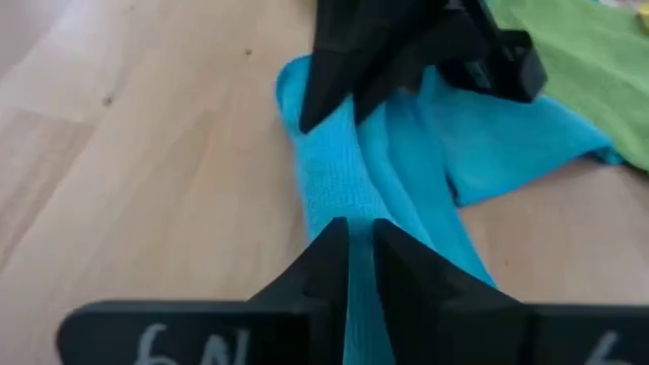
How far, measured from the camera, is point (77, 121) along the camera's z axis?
0.141m

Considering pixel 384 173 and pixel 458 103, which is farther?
pixel 458 103

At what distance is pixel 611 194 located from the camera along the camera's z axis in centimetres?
20.3

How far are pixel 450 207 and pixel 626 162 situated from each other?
15.5 cm

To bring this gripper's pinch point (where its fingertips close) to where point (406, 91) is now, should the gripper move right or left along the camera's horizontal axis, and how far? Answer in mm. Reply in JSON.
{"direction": "right", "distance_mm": 35}

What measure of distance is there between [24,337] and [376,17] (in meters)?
0.160

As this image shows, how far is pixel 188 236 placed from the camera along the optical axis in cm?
12.9

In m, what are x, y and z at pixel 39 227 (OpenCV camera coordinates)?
(-0.104, 0.016, 0.118)

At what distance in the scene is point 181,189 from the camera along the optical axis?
0.137 metres

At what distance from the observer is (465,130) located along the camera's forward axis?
0.185m

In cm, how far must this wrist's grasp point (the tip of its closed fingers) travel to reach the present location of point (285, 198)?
4.9

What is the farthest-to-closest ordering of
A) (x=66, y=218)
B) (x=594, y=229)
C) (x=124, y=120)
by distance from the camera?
(x=594, y=229) > (x=124, y=120) > (x=66, y=218)

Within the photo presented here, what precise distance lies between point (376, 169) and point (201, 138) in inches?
3.22

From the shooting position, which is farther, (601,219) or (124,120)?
(601,219)

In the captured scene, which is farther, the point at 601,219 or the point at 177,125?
the point at 601,219

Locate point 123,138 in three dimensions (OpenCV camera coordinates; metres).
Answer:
(-0.088, -0.020, 0.142)

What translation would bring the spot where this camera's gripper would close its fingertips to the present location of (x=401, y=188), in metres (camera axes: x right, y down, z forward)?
(0.024, -0.016, 0.042)

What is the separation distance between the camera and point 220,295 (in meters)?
0.121

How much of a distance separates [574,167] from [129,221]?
0.248 meters

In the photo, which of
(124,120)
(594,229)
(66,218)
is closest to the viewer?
(66,218)

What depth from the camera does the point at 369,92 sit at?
13.9 centimetres

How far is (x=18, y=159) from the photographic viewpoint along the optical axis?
127mm

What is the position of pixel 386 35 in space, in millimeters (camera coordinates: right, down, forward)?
(24, -58, 128)

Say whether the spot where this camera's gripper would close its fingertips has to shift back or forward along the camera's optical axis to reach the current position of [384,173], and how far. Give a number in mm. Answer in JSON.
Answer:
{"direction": "forward", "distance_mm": 40}

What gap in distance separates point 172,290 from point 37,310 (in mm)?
40

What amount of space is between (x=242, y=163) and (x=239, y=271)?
4.9cm

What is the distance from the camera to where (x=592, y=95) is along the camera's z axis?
0.233 meters
